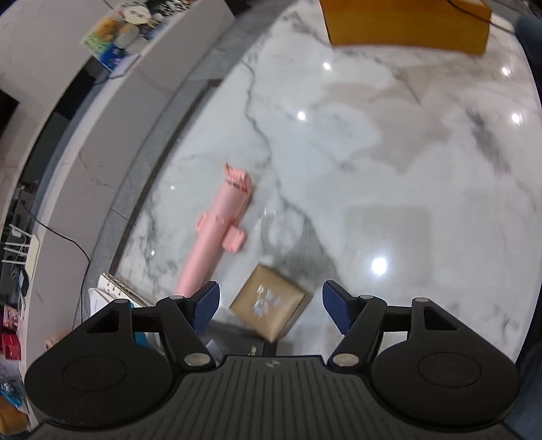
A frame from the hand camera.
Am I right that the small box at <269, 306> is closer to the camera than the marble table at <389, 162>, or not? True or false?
true
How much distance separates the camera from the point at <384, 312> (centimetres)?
The camera is 8.4 cm from the point at <384, 312>.
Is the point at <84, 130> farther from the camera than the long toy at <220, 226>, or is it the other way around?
Looks like the point at <84, 130>.
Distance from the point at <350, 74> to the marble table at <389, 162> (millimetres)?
Looks like 155 mm.
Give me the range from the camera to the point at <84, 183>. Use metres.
Roughly 0.937 m from the viewpoint.
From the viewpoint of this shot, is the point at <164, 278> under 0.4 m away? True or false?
true
